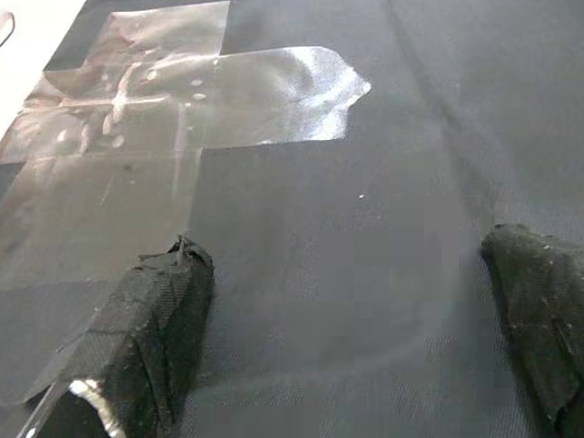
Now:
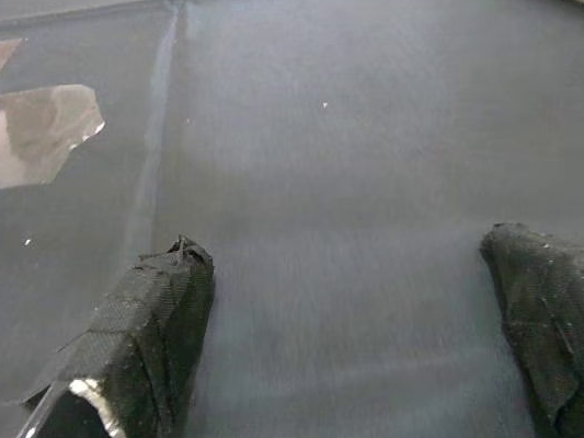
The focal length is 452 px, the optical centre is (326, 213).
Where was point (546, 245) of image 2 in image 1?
on the gripper
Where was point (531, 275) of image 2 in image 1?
on the gripper
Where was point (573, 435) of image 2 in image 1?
on the gripper
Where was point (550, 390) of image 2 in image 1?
on the gripper
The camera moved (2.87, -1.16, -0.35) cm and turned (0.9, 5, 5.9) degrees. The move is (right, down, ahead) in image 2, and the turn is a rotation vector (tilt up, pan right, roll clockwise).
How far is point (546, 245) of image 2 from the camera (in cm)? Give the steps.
In image 1: it moves with the camera, so can't triangulate
Depth ≈ 8.2 cm
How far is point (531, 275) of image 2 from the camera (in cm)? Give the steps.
In image 1: it moves with the camera, so can't triangulate
Depth ≈ 8.3 cm
